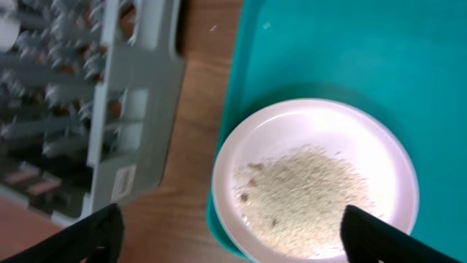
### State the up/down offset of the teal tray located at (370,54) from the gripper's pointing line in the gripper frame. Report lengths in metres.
0.046 meters up

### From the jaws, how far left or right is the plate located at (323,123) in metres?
0.086 meters to the right

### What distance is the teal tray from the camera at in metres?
0.211 meters

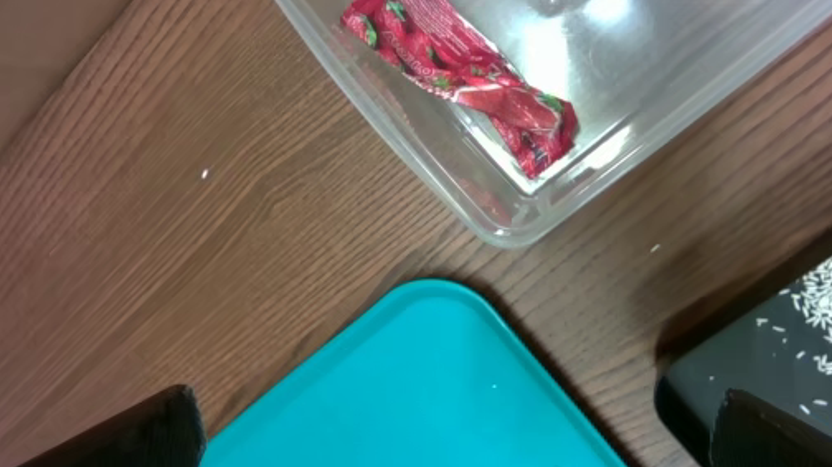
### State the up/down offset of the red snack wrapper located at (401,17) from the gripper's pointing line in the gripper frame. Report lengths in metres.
0.053 meters up

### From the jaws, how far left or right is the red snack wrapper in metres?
0.028 meters to the left

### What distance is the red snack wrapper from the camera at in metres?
0.273 meters

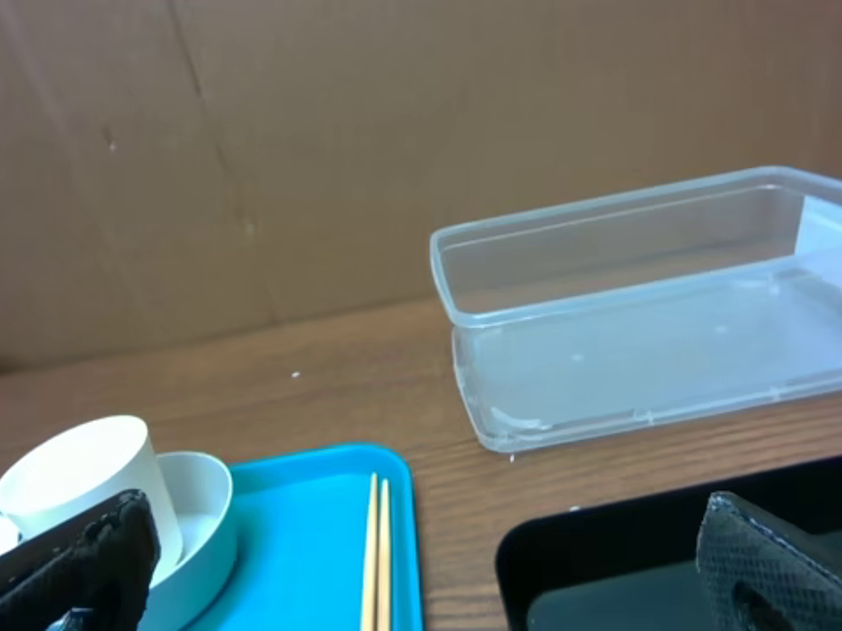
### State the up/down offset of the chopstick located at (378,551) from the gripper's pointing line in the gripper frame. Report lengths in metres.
0.184 meters down

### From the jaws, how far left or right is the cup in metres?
0.177 meters to the left

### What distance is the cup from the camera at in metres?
0.299 meters

